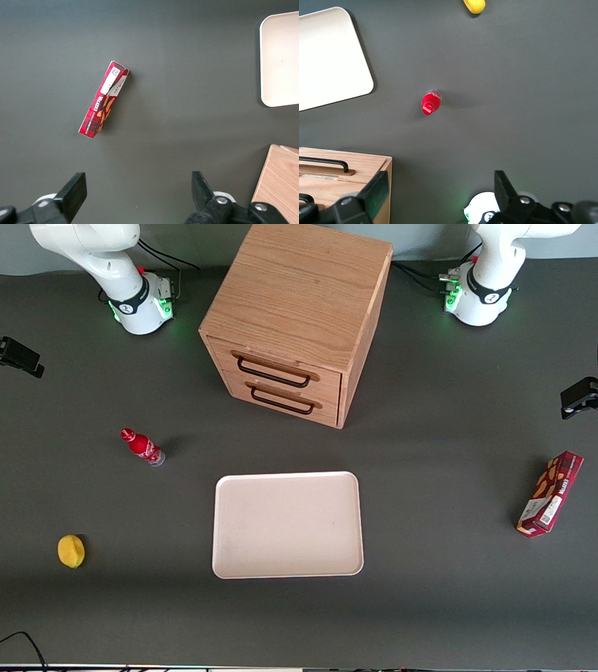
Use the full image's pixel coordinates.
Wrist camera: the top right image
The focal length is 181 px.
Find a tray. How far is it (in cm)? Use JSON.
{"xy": [331, 60], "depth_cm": 56.5}
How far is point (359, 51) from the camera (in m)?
0.560
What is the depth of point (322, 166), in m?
0.530
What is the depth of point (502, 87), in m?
0.605
